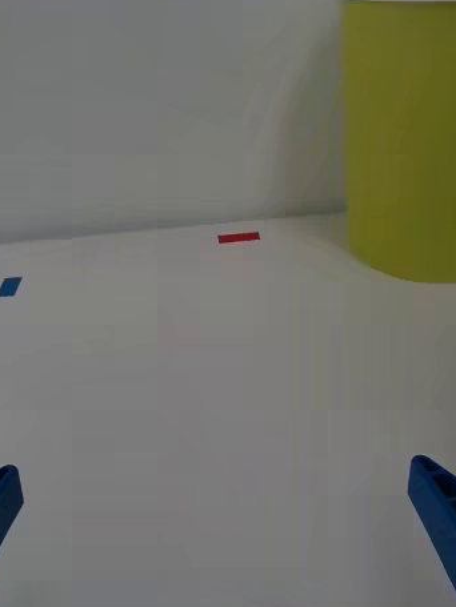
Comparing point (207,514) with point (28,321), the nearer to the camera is point (207,514).
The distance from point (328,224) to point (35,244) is thirty-five centimetres.
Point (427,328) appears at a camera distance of forty-three centimetres.
